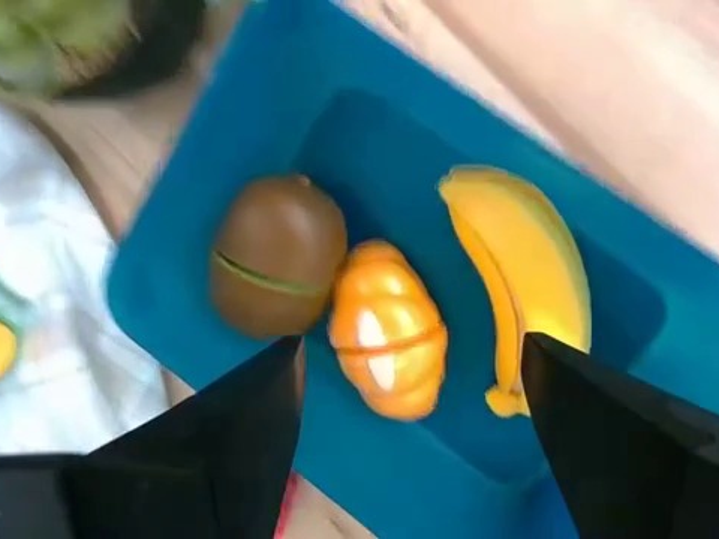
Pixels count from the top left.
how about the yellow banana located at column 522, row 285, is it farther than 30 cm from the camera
no
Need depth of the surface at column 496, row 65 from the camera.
18.9 cm.
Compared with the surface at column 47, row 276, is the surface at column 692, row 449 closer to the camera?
yes
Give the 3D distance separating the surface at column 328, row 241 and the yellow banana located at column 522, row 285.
About 7.0 cm.
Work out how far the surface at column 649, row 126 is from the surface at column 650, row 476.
Estimated: 15.8 cm.
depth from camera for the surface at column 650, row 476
The depth is 6.3 cm.
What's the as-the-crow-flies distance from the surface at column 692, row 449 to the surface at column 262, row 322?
About 14.6 cm, straight-line.
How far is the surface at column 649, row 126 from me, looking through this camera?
Maybe 17.8 cm.
